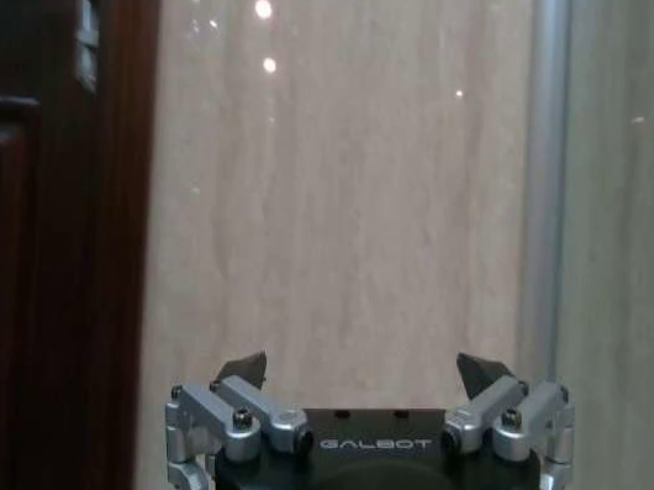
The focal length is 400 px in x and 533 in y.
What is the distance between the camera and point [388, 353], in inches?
19.9 inches

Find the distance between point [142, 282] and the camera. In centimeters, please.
45.9 centimeters

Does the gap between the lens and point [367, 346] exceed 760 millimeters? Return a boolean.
false

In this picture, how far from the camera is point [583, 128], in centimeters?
53.3 centimeters

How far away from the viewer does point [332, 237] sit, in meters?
0.497 meters

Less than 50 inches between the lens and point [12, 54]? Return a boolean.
true

